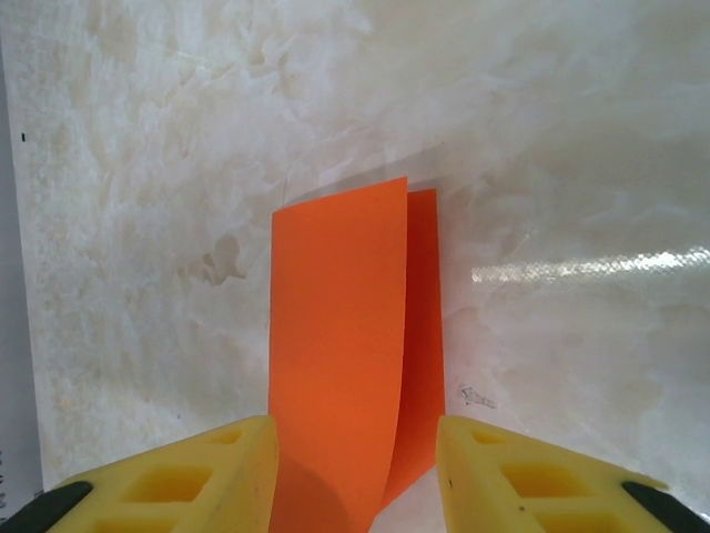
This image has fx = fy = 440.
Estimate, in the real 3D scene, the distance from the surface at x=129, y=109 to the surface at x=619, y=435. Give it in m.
0.363

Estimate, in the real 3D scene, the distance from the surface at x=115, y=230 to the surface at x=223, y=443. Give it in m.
0.337

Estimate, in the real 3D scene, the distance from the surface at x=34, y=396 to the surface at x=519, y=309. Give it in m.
0.716

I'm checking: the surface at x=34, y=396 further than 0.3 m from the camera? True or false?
True.

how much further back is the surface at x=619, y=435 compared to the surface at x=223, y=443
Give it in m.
0.045

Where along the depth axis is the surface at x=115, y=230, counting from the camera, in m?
0.358

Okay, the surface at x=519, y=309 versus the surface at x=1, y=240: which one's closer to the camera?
surface at x=519, y=309

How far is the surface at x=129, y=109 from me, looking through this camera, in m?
0.328

